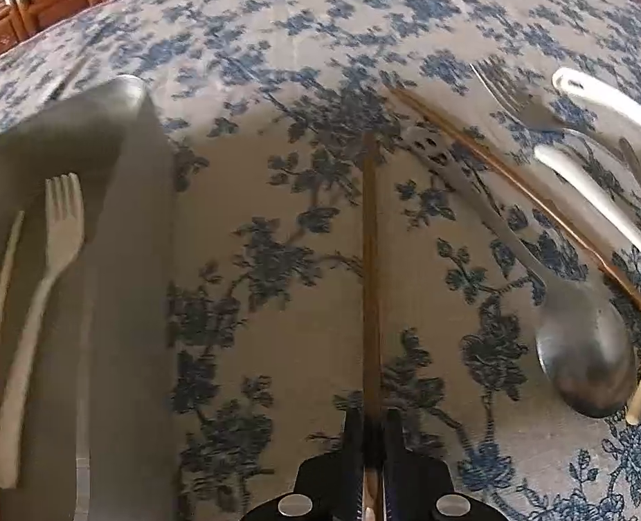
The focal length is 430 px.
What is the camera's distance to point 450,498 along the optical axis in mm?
72

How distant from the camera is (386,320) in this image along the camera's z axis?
15.1 cm

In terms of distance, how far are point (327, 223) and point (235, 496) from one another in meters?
0.113

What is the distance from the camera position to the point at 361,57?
26.4 centimetres

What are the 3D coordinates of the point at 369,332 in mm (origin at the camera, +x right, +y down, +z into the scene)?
(17, 25, 147)

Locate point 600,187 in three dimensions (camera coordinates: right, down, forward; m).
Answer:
(0.131, -0.039, 0.170)

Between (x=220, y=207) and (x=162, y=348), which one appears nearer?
(x=162, y=348)

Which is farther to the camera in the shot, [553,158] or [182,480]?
[553,158]

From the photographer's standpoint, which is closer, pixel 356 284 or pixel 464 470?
pixel 464 470

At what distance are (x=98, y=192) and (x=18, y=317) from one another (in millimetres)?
79

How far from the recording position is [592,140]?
20.0 centimetres

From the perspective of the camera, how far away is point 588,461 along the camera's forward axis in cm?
11.0

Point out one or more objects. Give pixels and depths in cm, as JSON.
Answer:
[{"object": "metal spoon", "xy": [585, 359], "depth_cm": 13.0}, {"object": "brown chopstick", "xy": [370, 275], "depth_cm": 16.0}, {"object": "grey bin", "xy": [128, 275], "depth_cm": 13.2}, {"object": "white plastic fork", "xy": [64, 241], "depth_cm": 18.9}, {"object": "metal fork", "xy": [513, 102], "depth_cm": 22.4}]

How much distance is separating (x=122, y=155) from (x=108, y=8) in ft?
1.688

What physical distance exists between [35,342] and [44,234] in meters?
0.070

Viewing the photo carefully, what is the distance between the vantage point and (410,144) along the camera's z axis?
0.671 feet

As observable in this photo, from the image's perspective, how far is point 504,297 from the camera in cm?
15.0

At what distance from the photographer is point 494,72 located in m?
0.246
